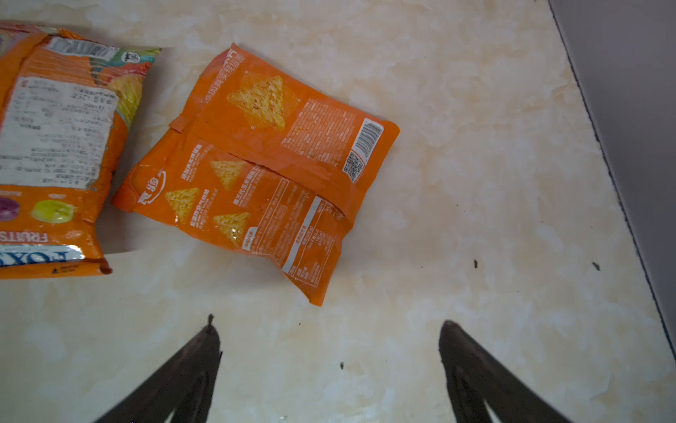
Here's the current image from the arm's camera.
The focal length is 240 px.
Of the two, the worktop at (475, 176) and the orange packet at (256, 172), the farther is the worktop.
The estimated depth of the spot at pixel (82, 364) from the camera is 0.14 meters.
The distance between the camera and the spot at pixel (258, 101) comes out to 0.17 meters.
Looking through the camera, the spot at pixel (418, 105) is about 0.20 meters away.
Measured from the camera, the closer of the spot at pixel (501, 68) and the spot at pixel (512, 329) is the spot at pixel (512, 329).
